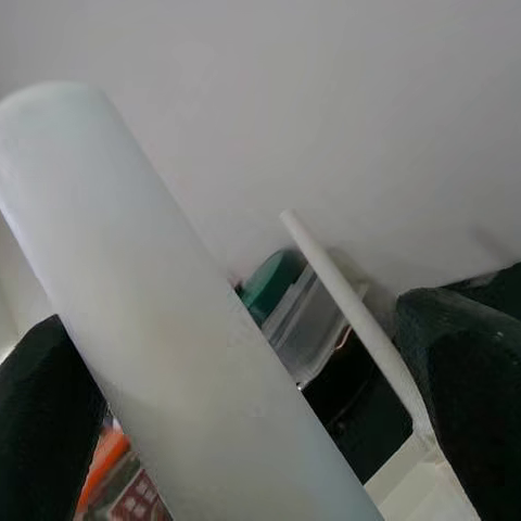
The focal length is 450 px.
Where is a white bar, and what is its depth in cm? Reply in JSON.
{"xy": [218, 422], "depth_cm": 7.0}
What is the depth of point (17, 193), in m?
0.076
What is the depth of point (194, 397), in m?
0.070
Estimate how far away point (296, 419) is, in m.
0.076
